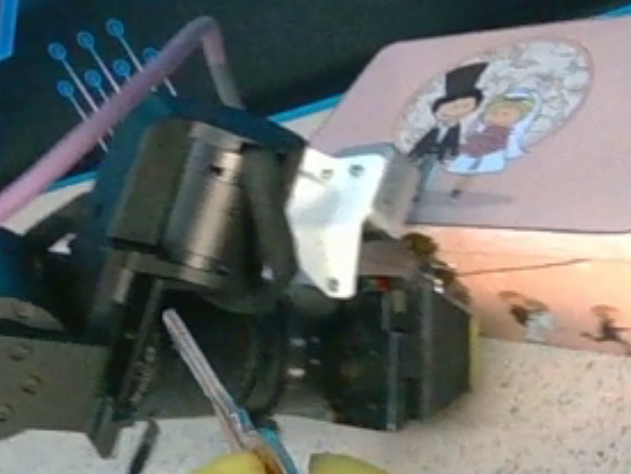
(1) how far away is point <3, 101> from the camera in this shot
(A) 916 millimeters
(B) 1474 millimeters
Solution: (A) 916 millimeters
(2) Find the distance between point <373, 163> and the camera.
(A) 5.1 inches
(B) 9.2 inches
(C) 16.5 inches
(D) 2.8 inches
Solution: (C) 16.5 inches
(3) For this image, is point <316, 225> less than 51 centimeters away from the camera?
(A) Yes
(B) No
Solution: (A) Yes
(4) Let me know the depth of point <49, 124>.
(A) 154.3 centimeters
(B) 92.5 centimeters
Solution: (B) 92.5 centimeters
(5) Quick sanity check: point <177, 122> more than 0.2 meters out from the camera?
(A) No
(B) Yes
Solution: (B) Yes
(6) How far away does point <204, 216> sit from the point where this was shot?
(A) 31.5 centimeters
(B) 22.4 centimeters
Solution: (A) 31.5 centimeters
